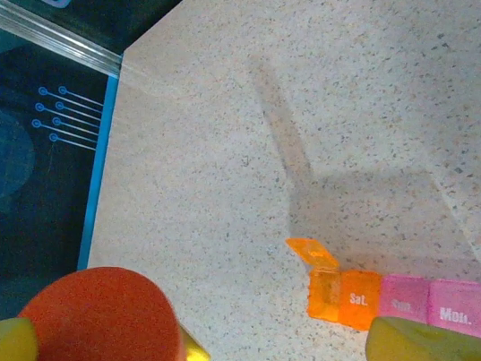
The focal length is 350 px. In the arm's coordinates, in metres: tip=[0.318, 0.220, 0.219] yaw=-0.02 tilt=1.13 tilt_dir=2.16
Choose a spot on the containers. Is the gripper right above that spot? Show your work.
Containers: pixel (396, 301)
Where the gripper would land: (461, 338)
Offset right in the picture ≈ -0.022 m
Offset up in the picture ≈ 0.023 m
Picture right, in the arm's axes = (cos(yaw), sin(yaw)) = (cos(-0.02), sin(-0.02)) = (1.000, -0.020)
Picture up, in the arm's axes = (-sin(yaw), cos(yaw)) = (0.020, 1.000)
Move = offset right · picture right + offset up · picture up = -0.022 · (1.000, -0.020) + 0.023 · (0.020, 1.000) = (-0.022, 0.023) m
New position = tip + move = (0.318, 0.220) + (-0.022, 0.023) = (0.296, 0.243) m
Length of the move = √((-0.022)² + 0.023²) = 0.032 m
Lined up (within 0.02 m)? 0.032 ≥ 0.02, so no
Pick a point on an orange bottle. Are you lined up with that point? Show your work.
Orange bottle: pixel (105, 341)
Where the gripper would land: (461, 338)
Offset right in the picture ≈ -0.017 m
Offset up in the picture ≈ -0.001 m
Picture right, in the arm's axes = (cos(yaw), sin(yaw)) = (cos(-0.02), sin(-0.02)) = (1.000, -0.020)
Picture up, in the arm's axes = (-sin(yaw), cos(yaw)) = (0.020, 1.000)
Move = offset right · picture right + offset up · picture up = -0.017 · (1.000, -0.020) + (-0.001) · (0.020, 1.000) = (-0.017, -0.001) m
New position = tip + move = (0.318, 0.220) + (-0.017, -0.001) = (0.301, 0.219) m
Length of the move = √((-0.017)² + (-0.001)²) = 0.017 m
Lined up (within 0.02 m)? 0.017 < 0.02, so yes
